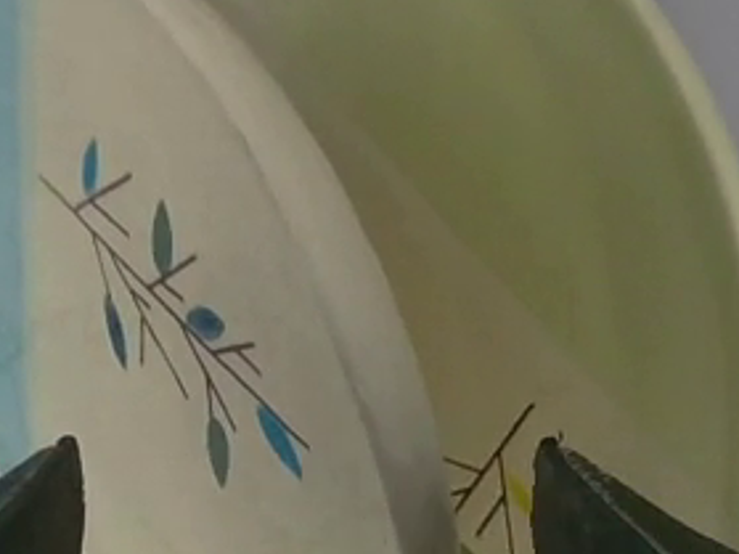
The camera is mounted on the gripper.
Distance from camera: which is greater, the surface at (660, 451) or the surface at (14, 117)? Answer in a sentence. It would be the surface at (14, 117).
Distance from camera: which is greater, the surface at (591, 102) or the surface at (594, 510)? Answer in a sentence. It would be the surface at (591, 102).
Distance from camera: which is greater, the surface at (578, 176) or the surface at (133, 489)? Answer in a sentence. It would be the surface at (133, 489).
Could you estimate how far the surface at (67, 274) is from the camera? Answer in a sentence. It's 8.1 inches away.
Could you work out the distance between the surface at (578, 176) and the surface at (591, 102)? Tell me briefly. Estimated: 0.5 inches.
